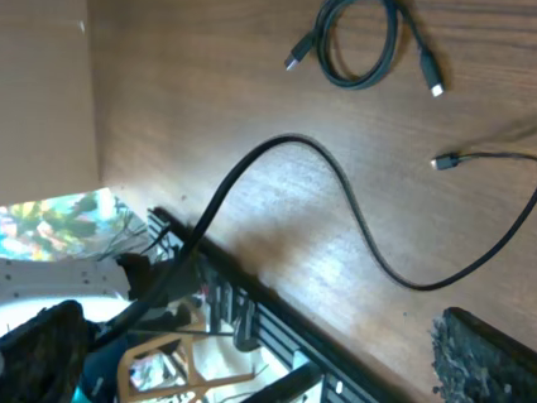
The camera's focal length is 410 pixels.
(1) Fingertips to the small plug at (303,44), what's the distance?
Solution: 34.0 cm
